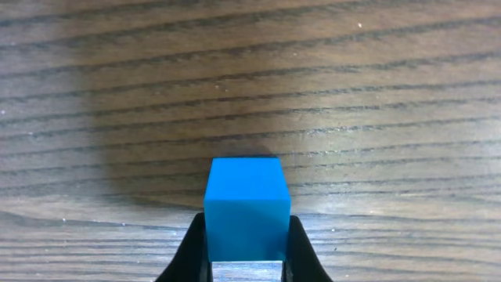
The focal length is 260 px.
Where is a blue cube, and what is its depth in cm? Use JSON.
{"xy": [247, 198], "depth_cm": 7.4}
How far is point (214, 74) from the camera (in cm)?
8.8
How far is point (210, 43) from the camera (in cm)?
8.5
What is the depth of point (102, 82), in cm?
8.7
